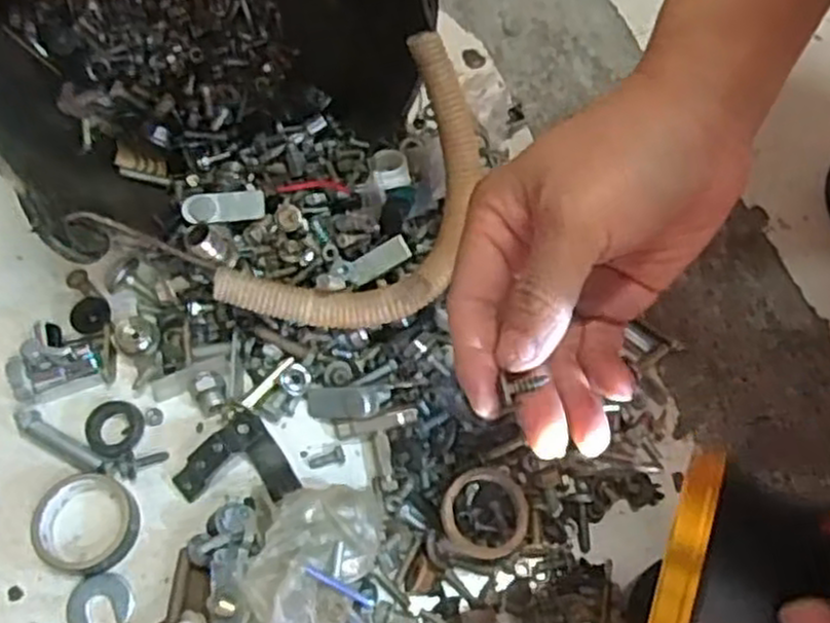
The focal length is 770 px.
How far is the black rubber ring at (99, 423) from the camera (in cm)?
45.9
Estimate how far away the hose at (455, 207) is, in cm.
43.9
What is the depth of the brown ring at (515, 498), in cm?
42.2
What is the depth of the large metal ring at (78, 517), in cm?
43.0
